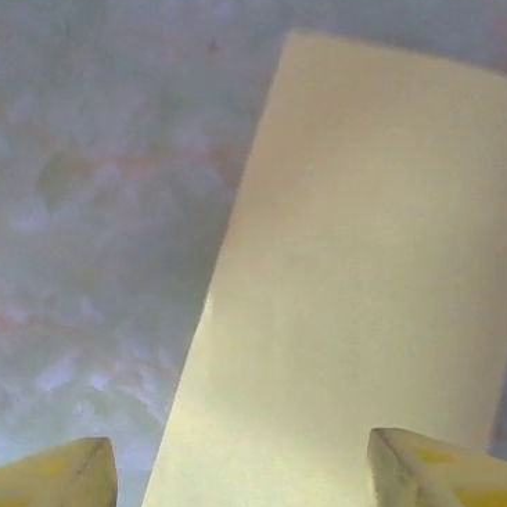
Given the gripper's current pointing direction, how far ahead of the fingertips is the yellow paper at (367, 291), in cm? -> About 8.7 cm.
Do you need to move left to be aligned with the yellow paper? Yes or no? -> No.
